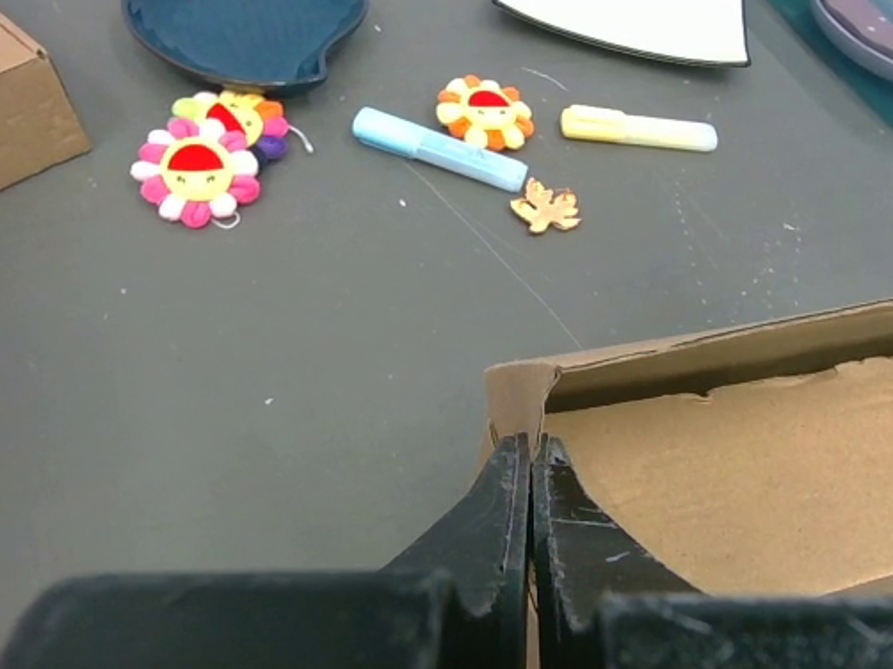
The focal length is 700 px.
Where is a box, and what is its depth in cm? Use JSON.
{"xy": [15, 125], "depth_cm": 38.0}
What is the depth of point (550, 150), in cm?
49.6
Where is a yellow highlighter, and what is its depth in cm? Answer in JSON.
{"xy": [584, 123], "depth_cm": 49.8}
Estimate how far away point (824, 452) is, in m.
0.181
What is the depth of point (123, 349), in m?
0.358
